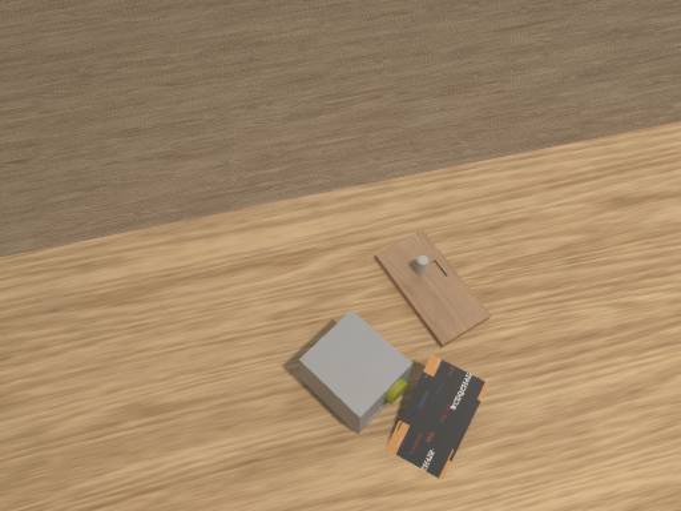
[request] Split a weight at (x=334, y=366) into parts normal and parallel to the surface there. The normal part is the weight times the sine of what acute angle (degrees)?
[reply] about 90 deg
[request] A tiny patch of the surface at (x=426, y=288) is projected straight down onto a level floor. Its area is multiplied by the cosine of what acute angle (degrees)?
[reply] about 0 deg
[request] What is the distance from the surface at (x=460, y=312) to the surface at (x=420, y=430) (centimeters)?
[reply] about 12 cm
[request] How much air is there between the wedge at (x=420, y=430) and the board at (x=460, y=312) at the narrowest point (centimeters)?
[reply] about 3 cm
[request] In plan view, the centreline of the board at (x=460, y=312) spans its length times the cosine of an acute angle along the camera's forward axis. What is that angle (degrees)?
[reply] about 32 deg
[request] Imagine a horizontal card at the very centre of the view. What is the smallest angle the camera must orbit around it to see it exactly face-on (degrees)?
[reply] about 30 deg
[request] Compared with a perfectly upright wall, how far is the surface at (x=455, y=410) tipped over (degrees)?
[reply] about 63 deg
